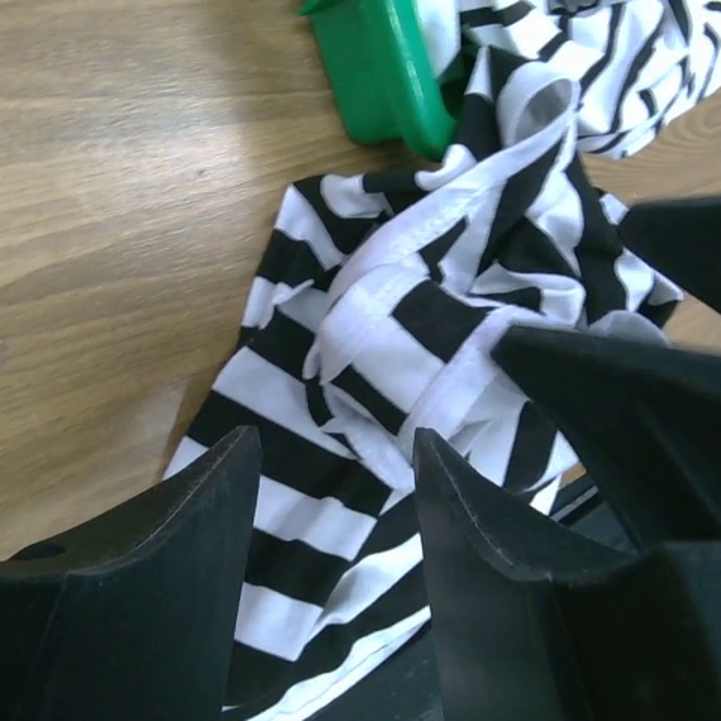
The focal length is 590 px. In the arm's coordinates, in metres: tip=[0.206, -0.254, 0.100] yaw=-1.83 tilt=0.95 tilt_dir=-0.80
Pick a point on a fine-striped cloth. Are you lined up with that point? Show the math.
Fine-striped cloth: at (391, 281)
Spot straight below the gripper: (222, 403)
Gap right in the picture: about 0.023 m
Gap up in the picture: about 0.040 m
Picture right, in the arm's axes = (cos(yaw), sin(yaw)) = (cos(-1.83), sin(-1.83)) = (-0.256, -0.967)
Picture up, in the arm's axes = (-sin(yaw), cos(yaw)) = (0.967, -0.256)
Move = gap right * picture right + gap up * picture up = 0.023 * (-0.256, -0.967) + 0.040 * (0.967, -0.256) = (0.033, -0.032) m
Goal = tip + move = (0.206, -0.254) + (0.033, -0.032) = (0.239, -0.286) m
Length of the move = sqrt(0.033^2 + (-0.032)^2) = 0.046 m
Lined up (within 0.02 m)? 0.046 >= 0.02, so no
